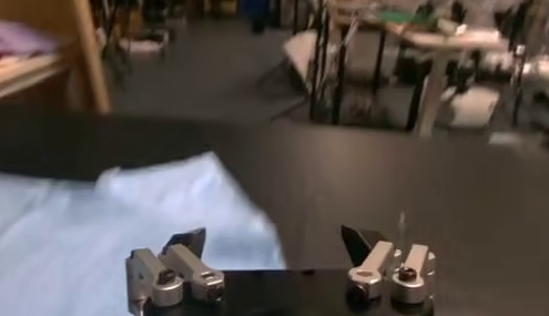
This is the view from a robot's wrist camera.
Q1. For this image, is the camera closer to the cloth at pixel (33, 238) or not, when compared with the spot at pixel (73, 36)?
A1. Yes

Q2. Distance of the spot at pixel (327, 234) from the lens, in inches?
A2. Approx. 15.9in

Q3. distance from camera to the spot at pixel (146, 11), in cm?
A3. Approx. 536.2cm

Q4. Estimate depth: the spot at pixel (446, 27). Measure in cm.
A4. Approx. 156.1cm

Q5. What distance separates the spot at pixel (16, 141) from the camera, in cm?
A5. Approx. 56.4cm

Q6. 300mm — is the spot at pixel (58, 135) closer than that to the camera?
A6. No

